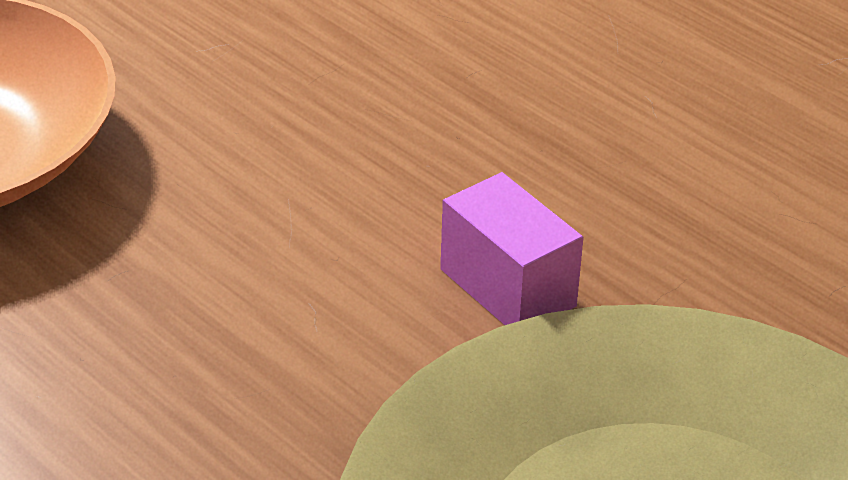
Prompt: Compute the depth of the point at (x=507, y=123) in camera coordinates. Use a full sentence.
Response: The point at (x=507, y=123) appears at a camera distance of 81.9cm.

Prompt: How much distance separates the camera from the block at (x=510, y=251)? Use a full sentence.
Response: Seen from the camera, the block at (x=510, y=251) lies at a depth of 70.1cm.

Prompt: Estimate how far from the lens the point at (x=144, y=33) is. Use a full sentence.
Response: Along the camera's viewing axis, the point at (x=144, y=33) is 86.5cm out.

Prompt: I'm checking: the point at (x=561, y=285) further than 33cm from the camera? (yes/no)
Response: Yes

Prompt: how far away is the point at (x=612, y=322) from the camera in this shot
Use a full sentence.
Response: The point at (x=612, y=322) lies at roughly 70.0cm from the camera.

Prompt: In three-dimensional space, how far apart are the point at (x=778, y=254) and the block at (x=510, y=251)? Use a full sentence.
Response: From the point at (x=778, y=254) to the block at (x=510, y=251) it is 12.2cm.

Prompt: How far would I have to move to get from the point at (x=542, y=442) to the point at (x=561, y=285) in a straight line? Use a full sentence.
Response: The straight-line distance between the point at (x=542, y=442) and the point at (x=561, y=285) is 7.2cm.

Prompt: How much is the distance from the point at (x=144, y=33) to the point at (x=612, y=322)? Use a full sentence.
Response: As the crow flies, the point at (x=144, y=33) to the point at (x=612, y=322) is 28.3cm.

